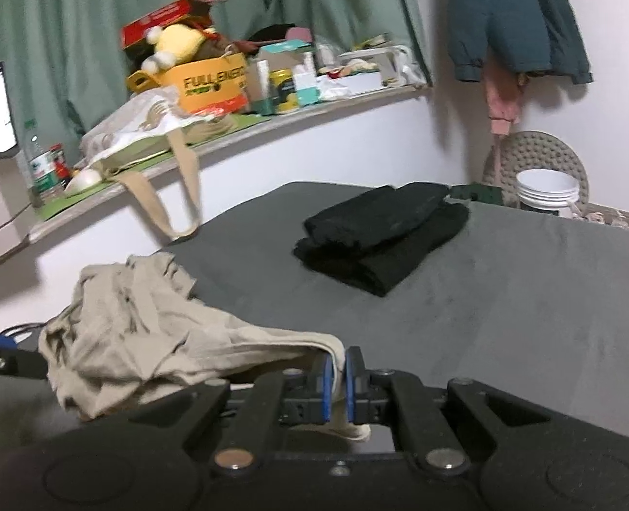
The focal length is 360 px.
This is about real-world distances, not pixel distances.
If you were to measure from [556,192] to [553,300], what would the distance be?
37.76 inches

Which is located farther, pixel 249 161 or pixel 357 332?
pixel 249 161

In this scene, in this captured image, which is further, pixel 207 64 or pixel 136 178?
pixel 207 64

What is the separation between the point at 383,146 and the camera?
109.2cm

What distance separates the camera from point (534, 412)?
6.3 centimetres

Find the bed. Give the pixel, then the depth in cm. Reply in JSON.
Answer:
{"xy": [551, 303], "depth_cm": 30.4}

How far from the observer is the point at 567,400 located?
21.6 centimetres

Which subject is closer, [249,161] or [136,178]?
[136,178]

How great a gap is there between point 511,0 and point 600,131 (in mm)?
703

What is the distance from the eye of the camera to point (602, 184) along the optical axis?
3.879ft

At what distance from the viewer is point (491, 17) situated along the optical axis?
825 mm

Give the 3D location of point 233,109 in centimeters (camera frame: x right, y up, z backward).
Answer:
(-23.9, 42.3, -97.2)

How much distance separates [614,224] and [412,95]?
0.943 metres

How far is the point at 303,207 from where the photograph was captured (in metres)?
0.667

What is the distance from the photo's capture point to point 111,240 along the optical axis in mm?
584

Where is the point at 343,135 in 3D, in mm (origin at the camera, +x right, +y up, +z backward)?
(77, 332, -956)

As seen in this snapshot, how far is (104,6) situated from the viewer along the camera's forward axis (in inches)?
33.33

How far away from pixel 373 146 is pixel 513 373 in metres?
0.909
